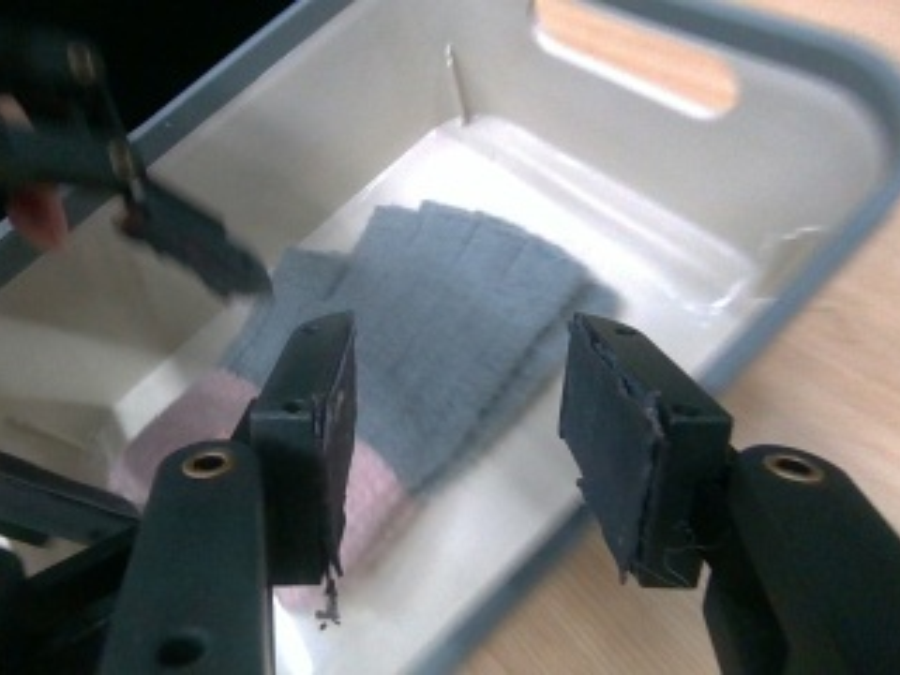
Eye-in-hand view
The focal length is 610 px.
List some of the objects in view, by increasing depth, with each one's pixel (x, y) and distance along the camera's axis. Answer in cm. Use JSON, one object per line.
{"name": "pink cloth", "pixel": [215, 403], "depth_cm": 20.3}
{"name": "gray cloth", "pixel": [462, 316], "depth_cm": 21.3}

